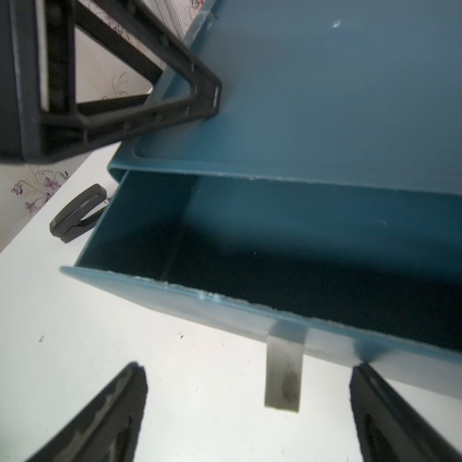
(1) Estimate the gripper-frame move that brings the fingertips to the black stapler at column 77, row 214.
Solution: 0.249m to the left, then 0.067m down, then 0.296m forward
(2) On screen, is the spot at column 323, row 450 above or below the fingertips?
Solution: below
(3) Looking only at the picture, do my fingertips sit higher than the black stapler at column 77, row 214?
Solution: no
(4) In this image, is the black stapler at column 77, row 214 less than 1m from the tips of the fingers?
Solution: yes
